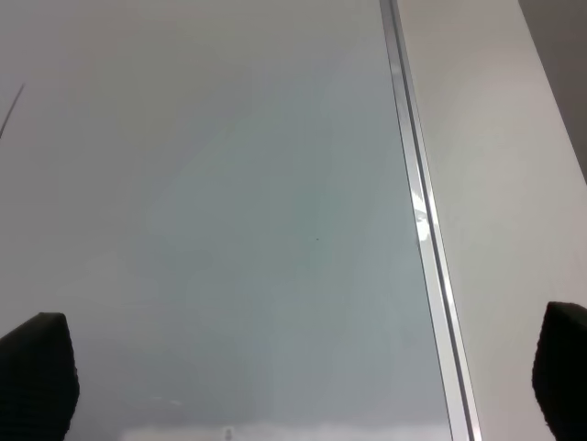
The pale tabletop @ [496, 184] is at a depth of 48.0 cm.
The spot at pixel [495, 165] is at a depth of 49.1 cm.
The spot at pixel [337, 406] is at a depth of 36.9 cm.
